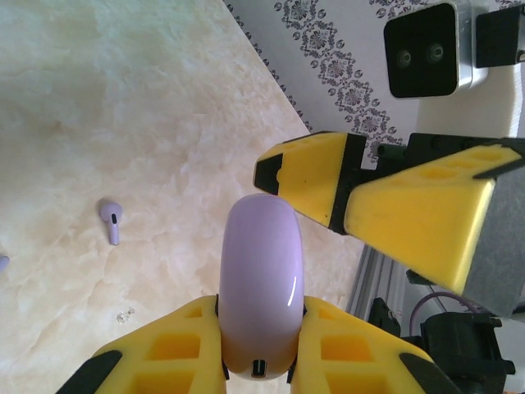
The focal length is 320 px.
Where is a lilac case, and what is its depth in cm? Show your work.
Pixel: (261, 280)
Opposite edges: (219, 286), (303, 286)
Size in the image = 303 - 219 = 84 px
Actual size ≈ 2.0 cm
Depth = focal length · actual size / size in the image = 320 · 2.0 / 84 = 7.6 cm
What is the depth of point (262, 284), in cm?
7.1
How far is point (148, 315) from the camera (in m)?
0.245
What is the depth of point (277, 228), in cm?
7.6
